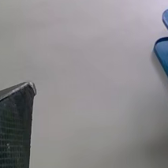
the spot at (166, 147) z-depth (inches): 9.7
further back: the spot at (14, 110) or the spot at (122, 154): spot at (122, 154)
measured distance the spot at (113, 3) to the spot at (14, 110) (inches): 11.8
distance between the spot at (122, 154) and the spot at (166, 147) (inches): 1.5
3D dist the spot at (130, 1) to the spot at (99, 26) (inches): 2.5
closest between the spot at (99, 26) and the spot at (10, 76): spot at (10, 76)
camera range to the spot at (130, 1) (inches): 14.5
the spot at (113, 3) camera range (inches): 14.2
